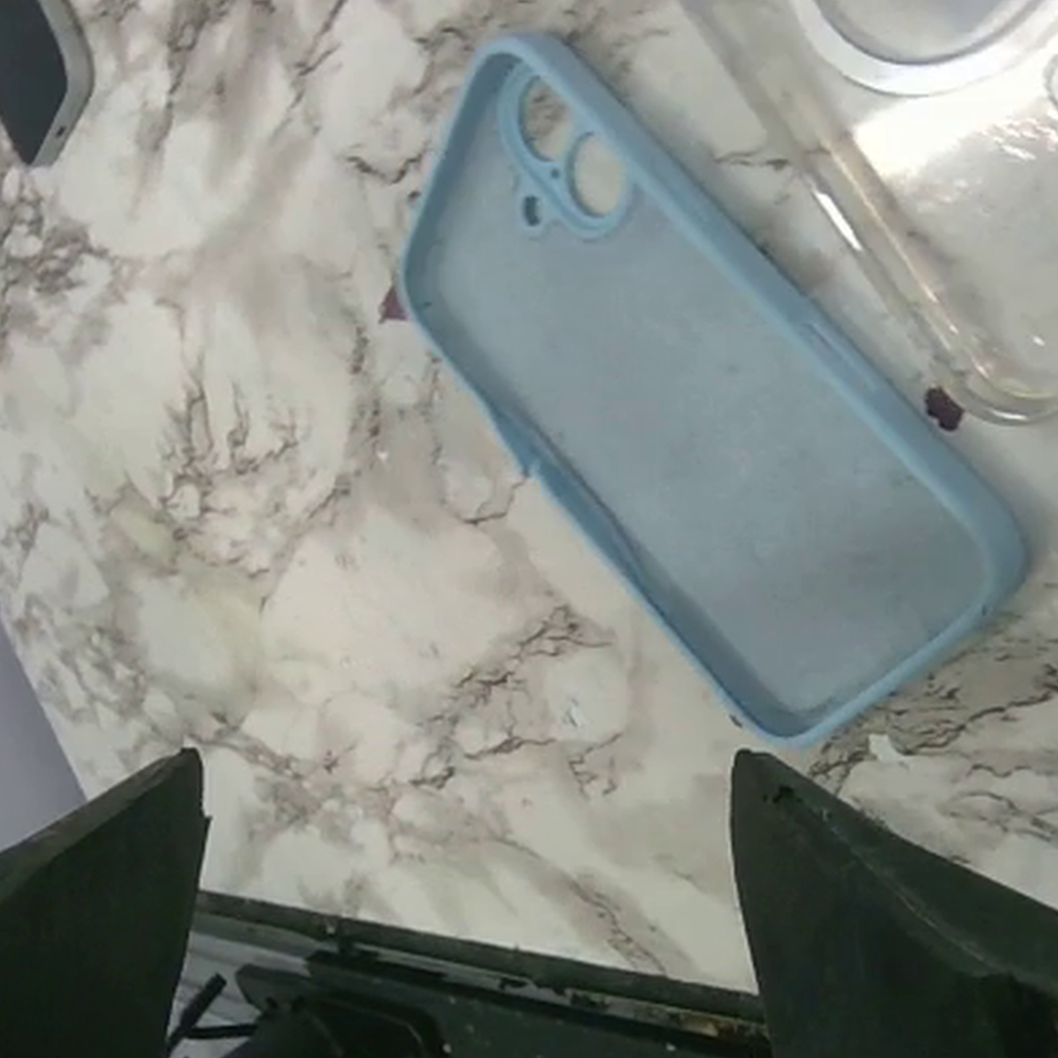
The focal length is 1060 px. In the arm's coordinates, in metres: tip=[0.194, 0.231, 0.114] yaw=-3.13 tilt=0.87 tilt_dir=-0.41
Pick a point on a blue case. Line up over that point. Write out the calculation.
Blue case: pixel (816, 549)
Going straight down, the gripper lands at: (865, 547)
Offset right in the image ≈ -0.011 m
Offset up in the image ≈ -0.004 m
Image right, in the arm's axes = (cos(yaw), sin(yaw)) = (cos(-3.13), sin(-3.13)) = (-1.000, -0.012)
Image up, in the arm's axes = (-sin(yaw), cos(yaw)) = (0.012, -1.000)
Move = offset right × image right + offset up × image up = -0.011 × (-1.000, -0.012) + (-0.004) × (0.012, -1.000) = (0.011, 0.004) m
Target = tip + move = (0.194, 0.231) + (0.011, 0.004) = (0.205, 0.235) m
Distance to move = √(0.011² + 0.004²) = 0.012 m
Lined up before the move (within 0.02 m)? 0.012 < 0.02, so yes
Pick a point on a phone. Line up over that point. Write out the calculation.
Phone: pixel (25, 41)
Going straight down, the gripper lands at: (865, 547)
Offset right in the image ≈ -0.313 m
Offset up in the image ≈ 0.088 m
Image right, in the arm's axes = (cos(yaw), sin(yaw)) = (cos(-3.13), sin(-3.13)) = (-1.000, -0.012)
Image up, in the arm's axes = (-sin(yaw), cos(yaw)) = (0.012, -1.000)
Move = offset right × image right + offset up × image up = -0.313 × (-1.000, -0.012) + 0.088 × (0.012, -1.000) = (0.314, -0.084) m
Target = tip + move = (0.194, 0.231) + (0.314, -0.084) = (0.508, 0.147) m
Distance to move = √(0.314² + (-0.084)²) = 0.325 m
Lined up before the move (within 0.02 m)? 0.325 ≥ 0.02, so no
